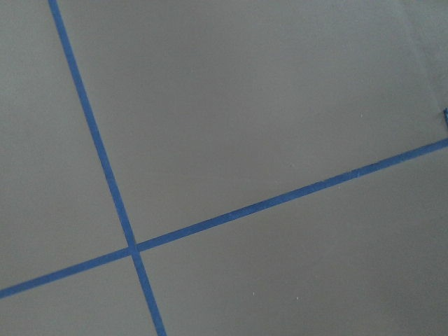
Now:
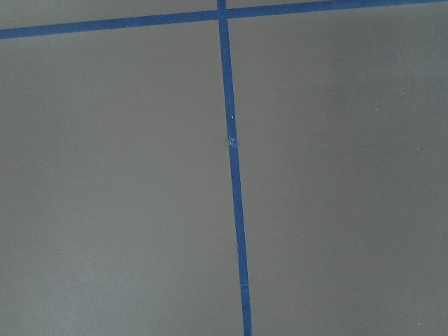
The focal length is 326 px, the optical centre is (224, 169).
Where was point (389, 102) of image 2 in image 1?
[306, 289]
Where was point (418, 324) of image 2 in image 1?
out of view
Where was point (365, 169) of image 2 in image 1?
out of view
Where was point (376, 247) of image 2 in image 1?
out of view
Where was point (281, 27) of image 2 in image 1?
[189, 247]
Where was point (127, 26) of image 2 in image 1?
[50, 282]
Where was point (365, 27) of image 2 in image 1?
[264, 228]
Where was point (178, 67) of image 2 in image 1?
[104, 307]
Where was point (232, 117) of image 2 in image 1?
out of view
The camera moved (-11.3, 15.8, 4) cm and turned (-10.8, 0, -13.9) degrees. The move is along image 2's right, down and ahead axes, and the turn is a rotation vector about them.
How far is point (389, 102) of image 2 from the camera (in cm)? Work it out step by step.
Match in image 1: (306, 289)
Lens distortion: small
Without the rotation = (306, 289) rotated by (10.8, 0, 13.9) degrees = (279, 239)
Parallax in y = 239 − 102 = 137 px
Pixels from centre = 239 − 169 = 70 px
Depth = (focal length × move down − pixels from centre × move ahead) / parallax = (326 × 15.8 − 70 × 4) / 137 = (5150.8 − 280) / 137 = 4870.8 / 137 = 35.6 cm
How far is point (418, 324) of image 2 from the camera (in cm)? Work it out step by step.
Match in image 1: out of view, so can't triangulate
Estimated depth ≈ 38.6 cm
